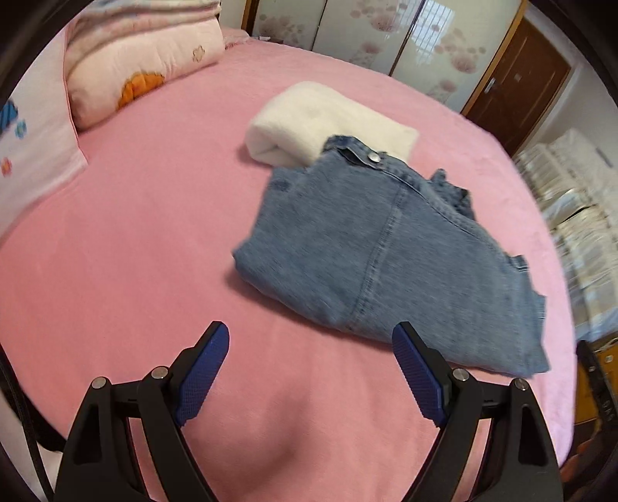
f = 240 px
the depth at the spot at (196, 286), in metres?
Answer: It's about 0.230 m away.
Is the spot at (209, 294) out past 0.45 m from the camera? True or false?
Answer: False.
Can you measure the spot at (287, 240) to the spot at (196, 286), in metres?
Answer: Best guess: 0.112 m.
